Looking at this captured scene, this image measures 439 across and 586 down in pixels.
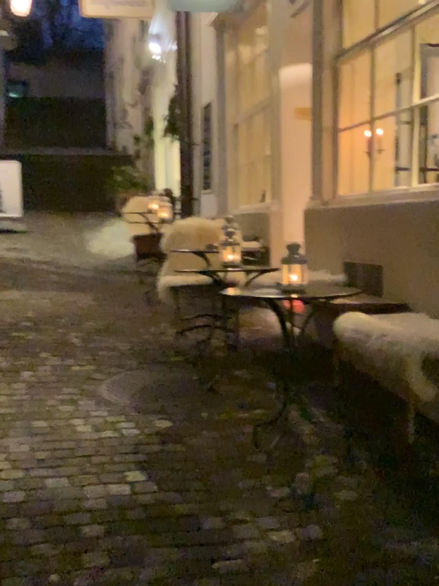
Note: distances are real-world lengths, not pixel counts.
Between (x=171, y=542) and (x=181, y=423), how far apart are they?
1.16 m

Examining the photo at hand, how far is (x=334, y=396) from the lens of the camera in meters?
3.91

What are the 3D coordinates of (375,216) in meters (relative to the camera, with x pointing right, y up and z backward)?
(0.89, 0.44, -4.15)

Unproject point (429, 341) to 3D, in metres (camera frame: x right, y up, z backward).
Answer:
(0.86, -0.20, -2.96)

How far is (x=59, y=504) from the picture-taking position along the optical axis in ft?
8.85

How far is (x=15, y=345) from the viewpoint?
4.84m

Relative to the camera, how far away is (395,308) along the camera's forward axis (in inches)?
156

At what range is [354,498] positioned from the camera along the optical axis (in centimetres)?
281

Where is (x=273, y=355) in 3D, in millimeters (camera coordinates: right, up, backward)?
(354, -410, -4748)

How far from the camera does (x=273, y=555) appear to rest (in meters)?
2.43

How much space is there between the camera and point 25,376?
13.9ft

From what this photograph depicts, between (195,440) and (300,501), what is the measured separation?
75 cm

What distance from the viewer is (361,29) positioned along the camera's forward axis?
467cm

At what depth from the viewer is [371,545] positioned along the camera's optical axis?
8.11 feet
